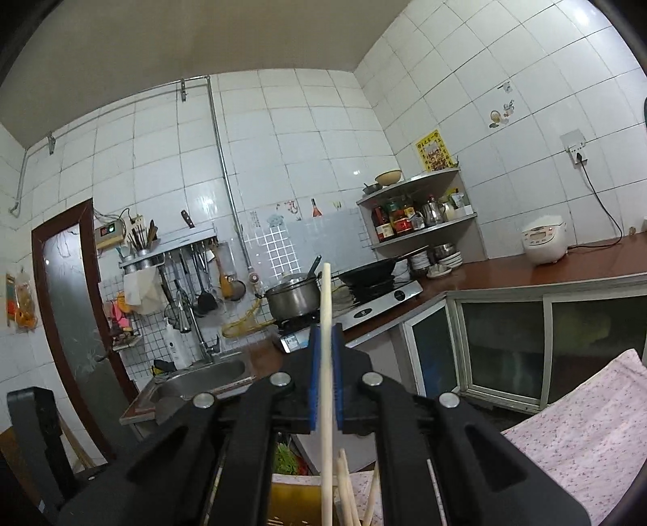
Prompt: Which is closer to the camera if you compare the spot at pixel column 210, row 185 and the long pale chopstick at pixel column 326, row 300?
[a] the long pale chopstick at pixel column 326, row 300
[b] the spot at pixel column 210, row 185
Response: [a]

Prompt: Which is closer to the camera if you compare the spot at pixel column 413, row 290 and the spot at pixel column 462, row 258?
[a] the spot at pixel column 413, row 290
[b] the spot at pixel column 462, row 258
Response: [a]

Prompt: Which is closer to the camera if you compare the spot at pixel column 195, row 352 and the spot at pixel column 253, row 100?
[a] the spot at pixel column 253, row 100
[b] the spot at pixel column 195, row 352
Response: [b]

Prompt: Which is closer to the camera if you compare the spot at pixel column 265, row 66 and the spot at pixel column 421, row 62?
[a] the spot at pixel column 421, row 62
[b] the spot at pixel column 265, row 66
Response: [a]

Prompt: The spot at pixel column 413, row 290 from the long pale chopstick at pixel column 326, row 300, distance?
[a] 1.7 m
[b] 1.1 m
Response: [b]

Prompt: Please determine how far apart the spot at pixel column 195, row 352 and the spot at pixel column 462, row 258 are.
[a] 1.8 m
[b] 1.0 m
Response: [a]

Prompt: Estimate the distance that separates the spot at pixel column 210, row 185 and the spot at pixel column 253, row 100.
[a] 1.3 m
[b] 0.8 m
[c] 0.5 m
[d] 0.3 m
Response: [b]

